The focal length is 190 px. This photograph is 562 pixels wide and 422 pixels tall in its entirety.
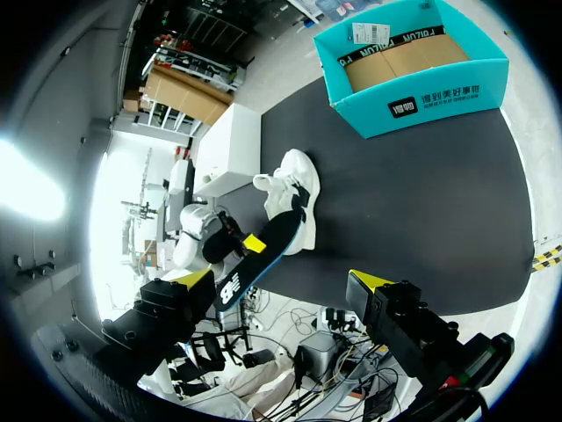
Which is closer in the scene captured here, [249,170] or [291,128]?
[291,128]

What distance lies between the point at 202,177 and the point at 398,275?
87.5 cm

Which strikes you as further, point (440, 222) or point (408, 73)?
point (408, 73)

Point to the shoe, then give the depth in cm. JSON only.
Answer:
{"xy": [298, 198], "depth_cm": 45.6}

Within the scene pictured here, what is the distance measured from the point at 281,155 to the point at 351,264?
0.413 metres

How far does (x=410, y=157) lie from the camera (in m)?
0.317

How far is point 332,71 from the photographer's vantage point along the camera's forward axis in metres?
0.340

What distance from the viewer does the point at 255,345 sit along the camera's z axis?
1.777 metres

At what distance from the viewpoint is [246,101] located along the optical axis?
8.623ft

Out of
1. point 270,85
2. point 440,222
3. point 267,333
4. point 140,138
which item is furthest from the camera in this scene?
point 140,138

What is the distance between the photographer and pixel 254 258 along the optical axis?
1.121 feet

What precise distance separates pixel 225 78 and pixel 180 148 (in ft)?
9.132

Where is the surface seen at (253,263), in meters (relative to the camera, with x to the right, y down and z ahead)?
(-0.054, 0.103, 0.330)

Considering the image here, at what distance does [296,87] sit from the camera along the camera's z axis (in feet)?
5.882

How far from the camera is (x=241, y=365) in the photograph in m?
1.842

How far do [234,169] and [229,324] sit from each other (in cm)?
192.6

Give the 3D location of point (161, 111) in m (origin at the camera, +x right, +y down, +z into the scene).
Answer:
(-3.195, -2.531, 3.649)

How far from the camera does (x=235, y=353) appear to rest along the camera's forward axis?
1832 millimetres
